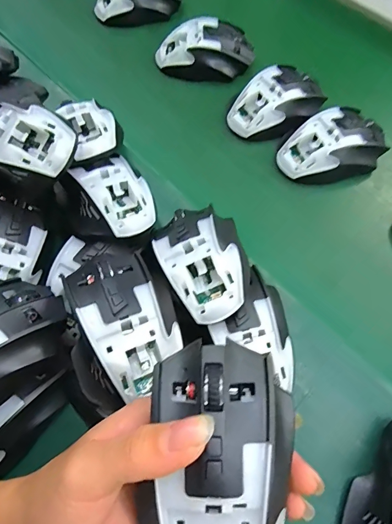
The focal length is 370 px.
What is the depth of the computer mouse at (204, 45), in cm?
44.8
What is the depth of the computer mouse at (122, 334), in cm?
25.5
